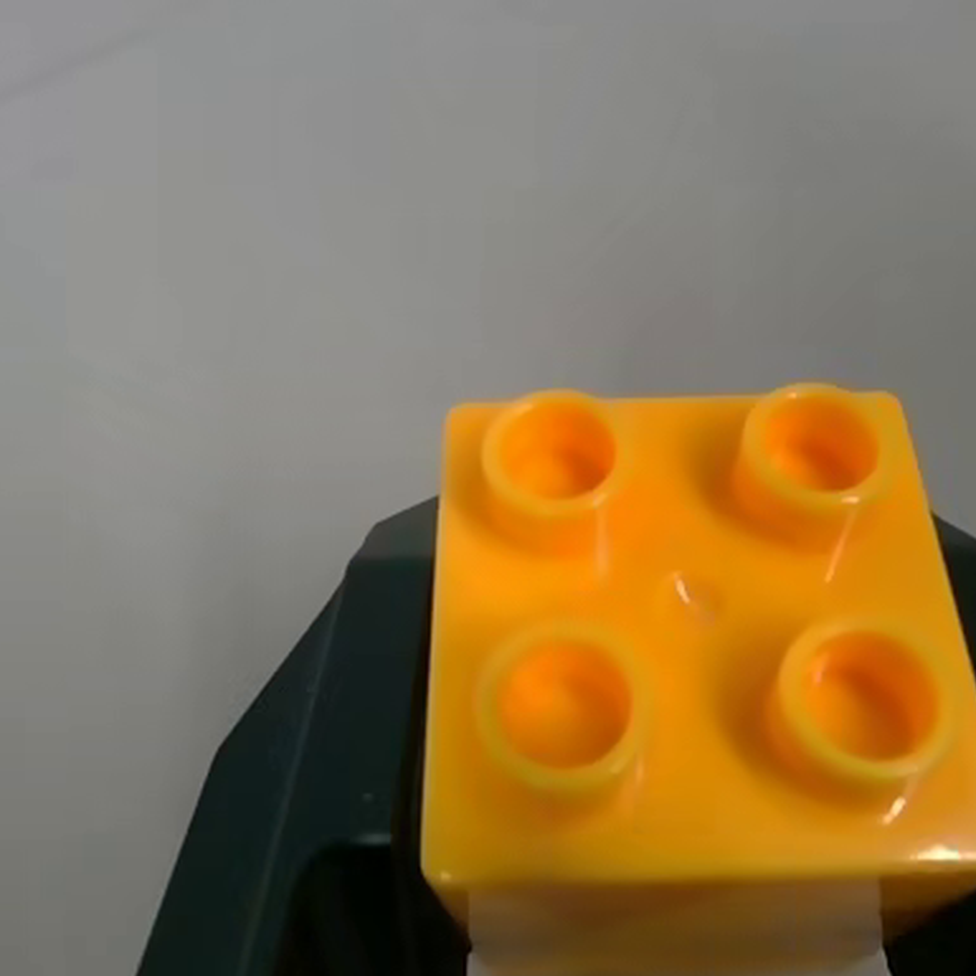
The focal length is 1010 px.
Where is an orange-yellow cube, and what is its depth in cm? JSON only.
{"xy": [708, 759], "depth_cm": 5.9}
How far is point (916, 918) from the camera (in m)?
0.065
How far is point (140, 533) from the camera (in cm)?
13.6
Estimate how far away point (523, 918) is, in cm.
6.2
